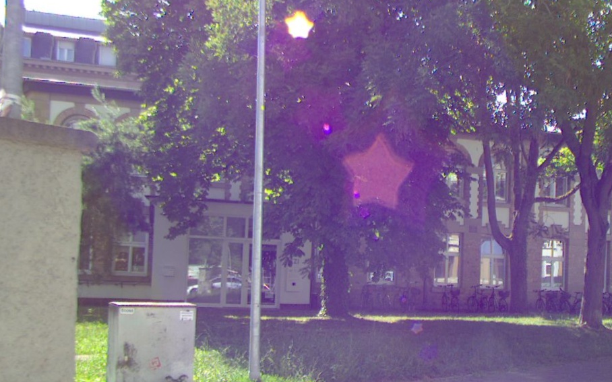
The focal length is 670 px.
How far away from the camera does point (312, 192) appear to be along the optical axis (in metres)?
13.3

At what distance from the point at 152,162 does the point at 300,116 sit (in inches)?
309

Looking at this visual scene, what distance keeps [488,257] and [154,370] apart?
2381cm

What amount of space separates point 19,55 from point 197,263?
77.5 ft

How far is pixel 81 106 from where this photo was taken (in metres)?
26.3

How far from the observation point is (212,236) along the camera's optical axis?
959 inches

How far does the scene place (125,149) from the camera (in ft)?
62.8

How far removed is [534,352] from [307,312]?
1096 centimetres

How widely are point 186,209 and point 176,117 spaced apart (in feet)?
17.6

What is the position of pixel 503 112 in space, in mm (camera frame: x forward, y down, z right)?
(7689, -876, 2301)

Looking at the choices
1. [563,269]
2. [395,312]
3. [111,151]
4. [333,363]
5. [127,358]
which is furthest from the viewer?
[563,269]

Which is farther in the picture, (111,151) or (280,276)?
(280,276)

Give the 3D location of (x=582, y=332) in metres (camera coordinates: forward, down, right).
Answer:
(13.86, 2.96, 6.05)

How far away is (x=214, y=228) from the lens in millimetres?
26437

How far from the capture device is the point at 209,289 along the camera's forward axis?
2601 centimetres

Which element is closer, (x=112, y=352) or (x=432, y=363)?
(x=112, y=352)

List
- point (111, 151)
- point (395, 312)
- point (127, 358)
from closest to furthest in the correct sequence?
point (127, 358), point (111, 151), point (395, 312)

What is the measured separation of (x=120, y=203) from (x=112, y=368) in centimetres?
1226

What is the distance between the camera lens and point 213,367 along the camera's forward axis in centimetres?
828

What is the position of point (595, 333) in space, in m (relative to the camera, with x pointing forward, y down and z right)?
(13.82, 2.97, 6.33)

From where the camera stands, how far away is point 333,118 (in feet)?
44.0

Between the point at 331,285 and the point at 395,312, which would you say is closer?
the point at 331,285

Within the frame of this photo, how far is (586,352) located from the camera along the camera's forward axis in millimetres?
10989
